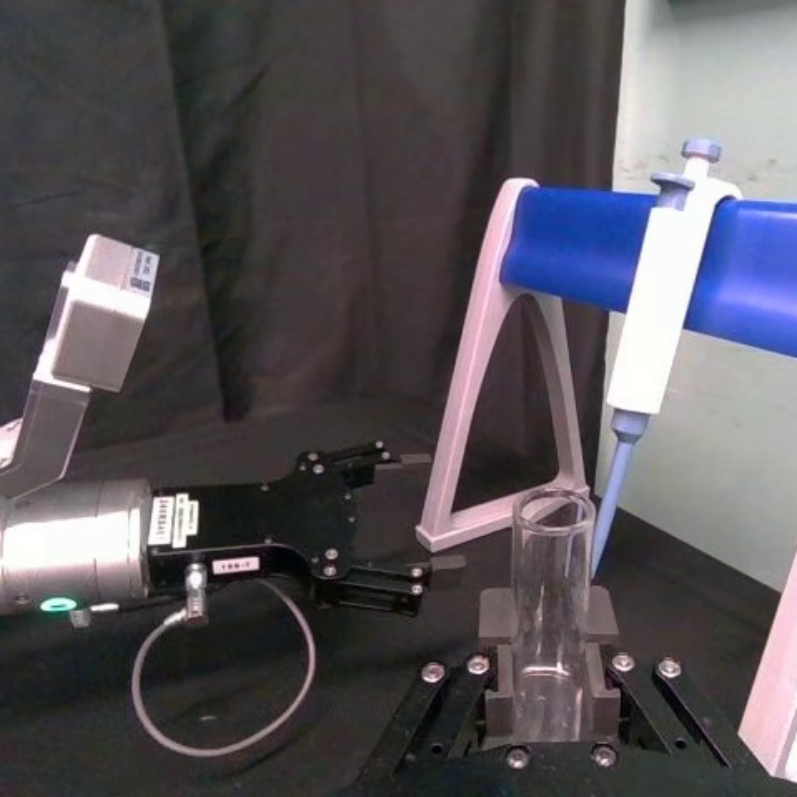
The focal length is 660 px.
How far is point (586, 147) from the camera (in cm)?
81.8
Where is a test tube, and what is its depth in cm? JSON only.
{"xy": [553, 518], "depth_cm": 14.1}
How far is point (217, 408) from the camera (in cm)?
73.5
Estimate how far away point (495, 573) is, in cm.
49.5
